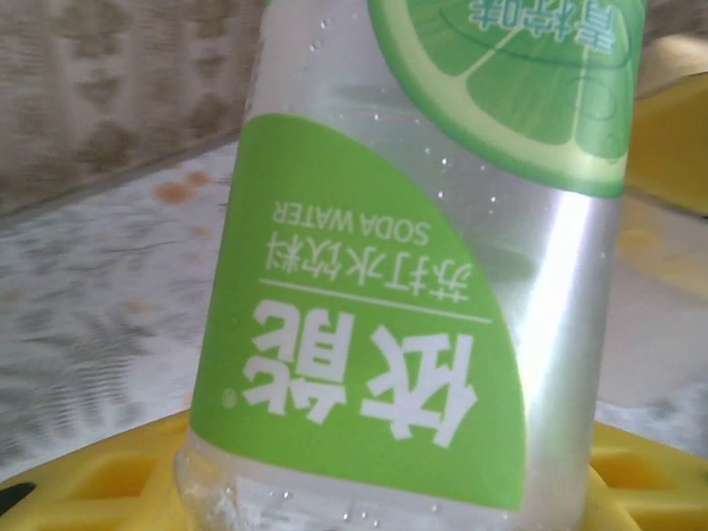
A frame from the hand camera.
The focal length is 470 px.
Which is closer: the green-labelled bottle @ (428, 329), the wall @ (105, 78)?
The green-labelled bottle.
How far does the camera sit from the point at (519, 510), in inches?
About 2.2 inches.
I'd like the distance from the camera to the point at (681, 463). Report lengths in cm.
Roughly 6.4 centimetres.
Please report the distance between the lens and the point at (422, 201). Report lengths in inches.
The camera is 2.3 inches from the point at (422, 201).
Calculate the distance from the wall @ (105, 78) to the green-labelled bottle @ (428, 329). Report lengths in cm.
Somewhere around 52.9 centimetres.
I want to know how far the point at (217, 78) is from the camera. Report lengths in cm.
Approximately 59.0 centimetres.
